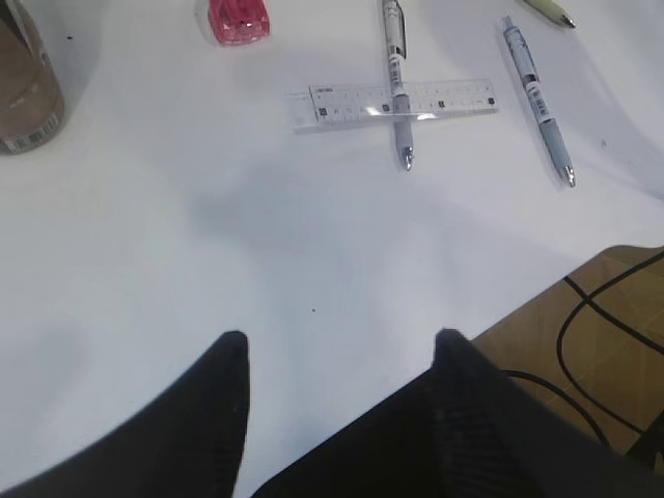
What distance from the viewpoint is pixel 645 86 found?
459 mm

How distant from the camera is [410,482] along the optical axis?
0.319m

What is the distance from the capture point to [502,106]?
1.330ft

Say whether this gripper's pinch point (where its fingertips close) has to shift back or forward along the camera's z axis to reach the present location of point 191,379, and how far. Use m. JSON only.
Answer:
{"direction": "back", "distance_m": 0.027}

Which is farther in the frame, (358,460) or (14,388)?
(358,460)

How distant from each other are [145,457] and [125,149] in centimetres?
27.4

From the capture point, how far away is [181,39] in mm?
341

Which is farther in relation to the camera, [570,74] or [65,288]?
[570,74]

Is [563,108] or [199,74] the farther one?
[563,108]

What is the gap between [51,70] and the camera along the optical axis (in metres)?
0.271

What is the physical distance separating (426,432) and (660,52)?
40.9 centimetres

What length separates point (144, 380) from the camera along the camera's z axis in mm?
284

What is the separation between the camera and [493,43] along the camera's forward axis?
0.419m

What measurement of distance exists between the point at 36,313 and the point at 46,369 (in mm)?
30

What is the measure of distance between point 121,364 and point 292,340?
9.6cm

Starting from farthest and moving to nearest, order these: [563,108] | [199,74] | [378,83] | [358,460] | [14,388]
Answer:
[563,108], [378,83], [199,74], [358,460], [14,388]

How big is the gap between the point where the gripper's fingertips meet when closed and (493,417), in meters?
0.045

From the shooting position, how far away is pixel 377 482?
1.025 feet

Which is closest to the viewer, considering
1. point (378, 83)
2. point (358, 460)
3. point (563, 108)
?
point (358, 460)

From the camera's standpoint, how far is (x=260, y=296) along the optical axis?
31.3 cm

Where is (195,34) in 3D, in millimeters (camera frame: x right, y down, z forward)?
(-92, -132, 345)

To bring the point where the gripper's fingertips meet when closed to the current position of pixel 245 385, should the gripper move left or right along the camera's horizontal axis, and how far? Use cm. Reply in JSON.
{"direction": "left", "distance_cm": 2.2}

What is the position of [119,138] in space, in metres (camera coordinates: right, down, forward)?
(-0.129, -0.057, 0.313)

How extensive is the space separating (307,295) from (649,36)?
0.411m

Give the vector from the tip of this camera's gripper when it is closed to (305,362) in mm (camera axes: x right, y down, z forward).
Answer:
(-19, 48, 191)

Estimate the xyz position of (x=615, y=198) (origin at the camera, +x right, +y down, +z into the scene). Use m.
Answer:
(0.228, -0.027, 0.415)

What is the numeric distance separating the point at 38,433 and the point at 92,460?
0.238m
